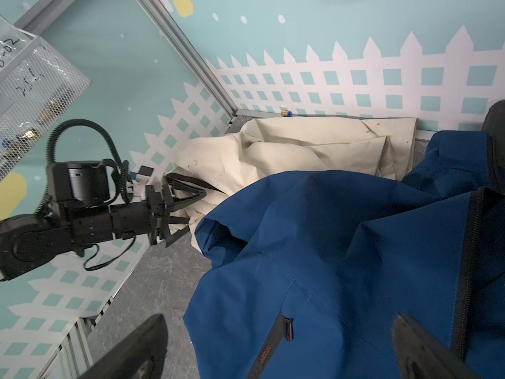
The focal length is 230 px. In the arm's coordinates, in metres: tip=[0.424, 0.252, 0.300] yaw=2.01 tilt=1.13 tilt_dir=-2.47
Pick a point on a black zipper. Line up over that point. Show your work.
Black zipper: at (477, 197)
Where the gripper would land: (350, 354)
Gap right in the image: about 0.131 m
Gap up in the image: about 0.107 m
Image right, in the arm's axes = (cos(yaw), sin(yaw)) = (cos(2.01), sin(2.01)) = (-0.425, 0.905)
Image up, in the arm's axes = (-sin(yaw), cos(yaw)) = (-0.905, -0.425)
Move = gap right * image right + gap up * image up = 0.131 * (-0.425, 0.905) + 0.107 * (-0.905, -0.425) = (-0.153, 0.073) m
Target = tip + move = (0.424, 0.252) + (-0.153, 0.073) = (0.271, 0.325) m
Distance to move = sqrt((-0.153)^2 + 0.073^2) = 0.170 m
Already lined up (within 0.02 m)? 0.170 >= 0.02, so no
